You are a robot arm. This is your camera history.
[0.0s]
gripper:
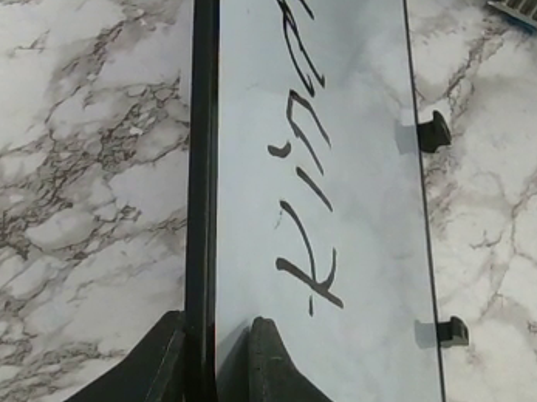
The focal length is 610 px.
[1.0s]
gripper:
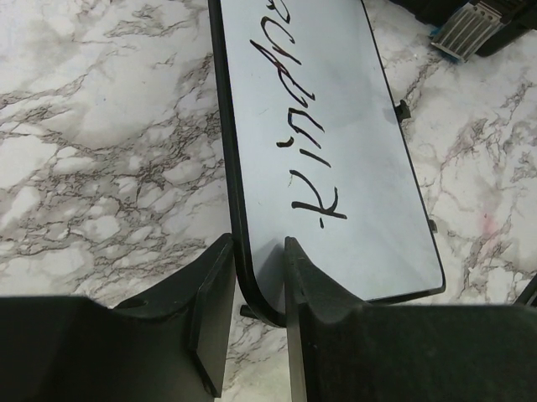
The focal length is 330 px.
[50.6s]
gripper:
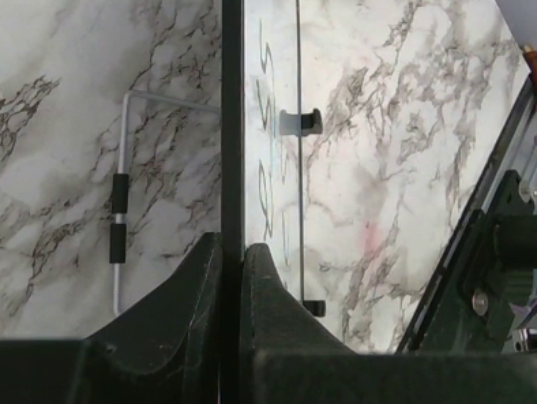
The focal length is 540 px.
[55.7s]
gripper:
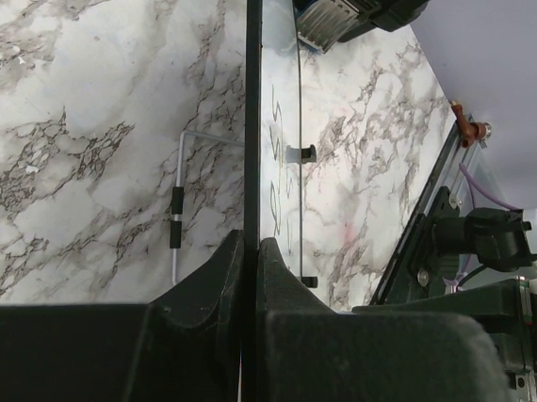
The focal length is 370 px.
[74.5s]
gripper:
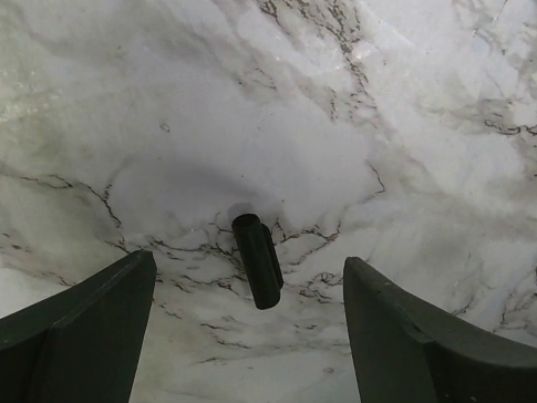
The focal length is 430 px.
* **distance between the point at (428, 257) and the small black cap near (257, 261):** 0.091 m
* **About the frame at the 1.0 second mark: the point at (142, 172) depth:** 0.326 m
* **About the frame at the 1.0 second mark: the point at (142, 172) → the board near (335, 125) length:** 0.199 m
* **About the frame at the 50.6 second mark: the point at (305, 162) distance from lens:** 0.462 m
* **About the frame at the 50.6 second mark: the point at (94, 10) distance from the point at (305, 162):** 0.208 m
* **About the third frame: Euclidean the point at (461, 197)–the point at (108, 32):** 0.431 m
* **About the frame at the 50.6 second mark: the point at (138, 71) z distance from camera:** 0.367 m
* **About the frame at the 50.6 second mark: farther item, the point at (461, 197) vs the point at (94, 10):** The point at (461, 197)
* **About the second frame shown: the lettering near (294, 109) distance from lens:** 0.199 m
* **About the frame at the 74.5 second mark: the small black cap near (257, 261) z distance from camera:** 0.171 m
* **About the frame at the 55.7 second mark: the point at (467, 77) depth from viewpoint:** 0.720 m
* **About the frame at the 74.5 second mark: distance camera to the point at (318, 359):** 0.221 m
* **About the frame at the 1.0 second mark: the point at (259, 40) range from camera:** 0.195 m
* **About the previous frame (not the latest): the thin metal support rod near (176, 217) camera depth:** 0.346 m
